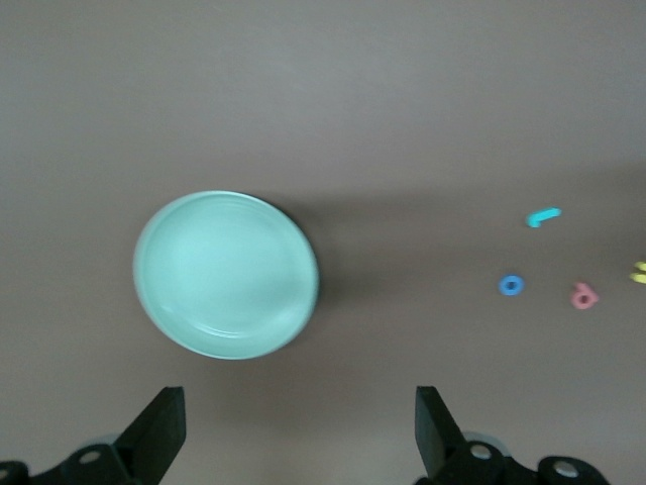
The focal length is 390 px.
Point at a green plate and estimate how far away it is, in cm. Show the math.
Position in the image: (227, 272)
Opposite edges: (133, 265), (317, 284)
Apparent span = sqrt((317 - 133)^2 + (284 - 265)^2) = 185 px
Actual span: about 20.0 cm
Depth = focal length * actual span / apparent span = 390 * 20.0 / 185 = 42.2 cm
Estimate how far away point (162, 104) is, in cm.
40.5
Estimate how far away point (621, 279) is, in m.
0.46
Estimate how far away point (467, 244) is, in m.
0.45
